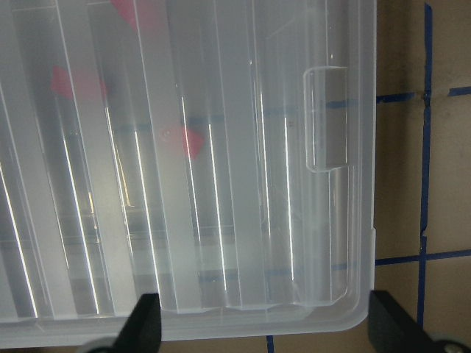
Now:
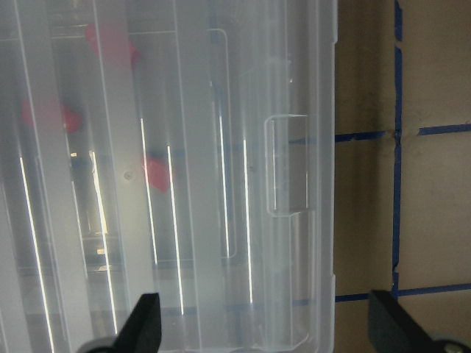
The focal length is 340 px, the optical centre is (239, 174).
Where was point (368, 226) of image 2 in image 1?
[397, 189]
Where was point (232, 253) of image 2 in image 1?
[269, 217]
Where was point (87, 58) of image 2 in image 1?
[123, 21]
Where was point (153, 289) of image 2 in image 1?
[195, 254]
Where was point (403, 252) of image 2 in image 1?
[432, 215]
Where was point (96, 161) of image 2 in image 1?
[136, 129]
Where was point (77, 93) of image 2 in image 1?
[114, 58]
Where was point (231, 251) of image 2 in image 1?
[269, 215]
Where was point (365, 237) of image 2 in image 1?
[394, 201]
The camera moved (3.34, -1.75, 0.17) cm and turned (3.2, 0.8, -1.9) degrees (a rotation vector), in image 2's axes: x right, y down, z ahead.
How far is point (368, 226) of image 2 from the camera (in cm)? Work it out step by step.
In image 1: (397, 189)
Lens distortion: small
Corrected for the turn = (397, 189) rotated by (-3.2, -0.8, 1.9) degrees = (391, 213)
Shift in x = 391 - 368 = 23 px
Pixels from centre = 391 - 239 = 152 px
Depth = (focal length * move right - pixels from centre * move ahead) / shift = (340 * 3.34 - 152 * 0.17) / 23 = (1135.6 - 25.84) / 23 = 1109.76 / 23 = 48.3 cm
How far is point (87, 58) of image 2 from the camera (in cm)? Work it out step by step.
In image 1: (123, 21)
Lens distortion: small
Corrected for the turn = (123, 21) rotated by (-3.2, -0.8, 1.9) degrees = (125, 39)
Shift in x = 125 - 87 = 38 px
Pixels from centre = 125 - 239 = -114 px
Depth = (focal length * move right - pixels from centre * move ahead) / shift = (340 * 3.34 - (-114) * 0.17) / 38 = (1135.6 - (-19.38)) / 38 = 1154.98 / 38 = 30.4 cm
